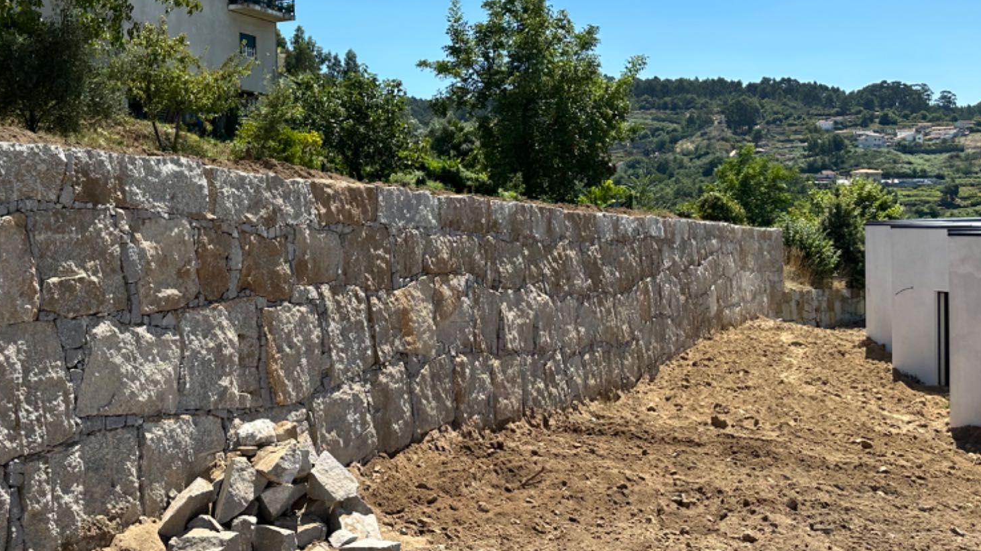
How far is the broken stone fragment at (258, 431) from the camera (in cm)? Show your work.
Edge pixels: (234, 434), (276, 434)
Real size ~ 22.7 cm
Size in the image = 276 - 234 = 42 px
Focal length ~ 1000 px
Depth = focal length * real size / size in the image = 1000 * 22.7 / 42 = 540.5 cm
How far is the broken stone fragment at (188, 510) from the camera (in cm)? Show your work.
Edge pixels: (158, 534), (212, 485)
Real size ~ 35.0 cm
Size in the image = sqrt((212 - 158)**2 + (534 - 485)**2) = 73 px
Depth = focal length * real size / size in the image = 1000 * 35.0 / 73 = 479.5 cm
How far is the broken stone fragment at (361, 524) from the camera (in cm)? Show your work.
Edge pixels: (334, 520), (379, 525)
Real size ~ 23.5 cm
Size in the image = sqrt((379 - 334)**2 + (525 - 520)**2) = 45 px
Depth = focal length * real size / size in the image = 1000 * 23.5 / 45 = 522.2 cm
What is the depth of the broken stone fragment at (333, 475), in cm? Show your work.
Edge pixels: (316, 460), (356, 497)
Real size ~ 28.7 cm
Size in the image = sqrt((356 - 316)**2 + (497 - 460)**2) = 54 px
Depth = focal length * real size / size in the image = 1000 * 28.7 / 54 = 531.5 cm
